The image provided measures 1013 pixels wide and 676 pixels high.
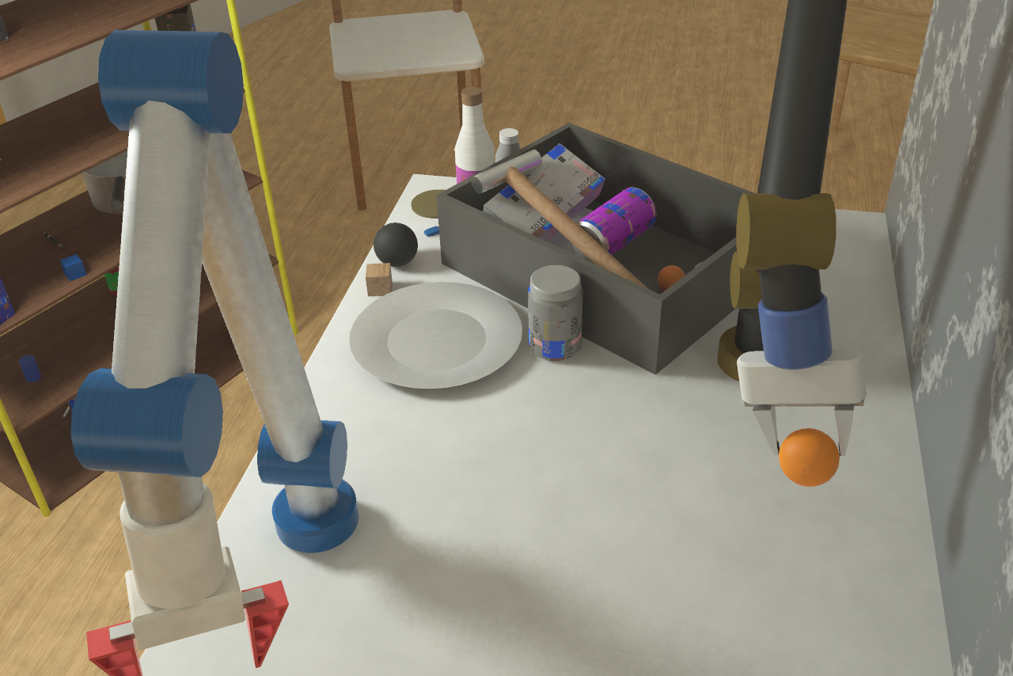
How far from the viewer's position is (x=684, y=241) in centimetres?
159.1

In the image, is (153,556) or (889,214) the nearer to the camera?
(153,556)

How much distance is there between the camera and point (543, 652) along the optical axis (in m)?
1.020

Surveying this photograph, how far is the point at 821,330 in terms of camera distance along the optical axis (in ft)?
3.178

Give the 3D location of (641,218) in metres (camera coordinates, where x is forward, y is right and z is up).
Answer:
(1.456, 0.191, 0.170)

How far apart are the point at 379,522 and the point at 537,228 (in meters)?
0.515

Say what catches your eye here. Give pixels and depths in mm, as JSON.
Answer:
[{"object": "hammer", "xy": [548, 208], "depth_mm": 1432}, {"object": "ball", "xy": [669, 276], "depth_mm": 1459}]

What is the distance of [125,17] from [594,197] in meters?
1.091

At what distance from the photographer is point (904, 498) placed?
3.831 feet

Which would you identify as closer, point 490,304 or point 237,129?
point 490,304

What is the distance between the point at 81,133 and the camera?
214.7 centimetres

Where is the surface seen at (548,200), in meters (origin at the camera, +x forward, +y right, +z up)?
(1.439, 0.059, 0.193)

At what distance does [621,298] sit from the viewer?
1.322 meters

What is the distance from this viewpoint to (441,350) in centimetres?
139.3

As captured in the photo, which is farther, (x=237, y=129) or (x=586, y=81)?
(x=586, y=81)

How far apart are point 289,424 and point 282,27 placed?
149.19 inches

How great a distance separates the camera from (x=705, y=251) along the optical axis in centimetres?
156.8

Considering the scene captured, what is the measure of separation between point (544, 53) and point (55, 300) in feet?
8.413
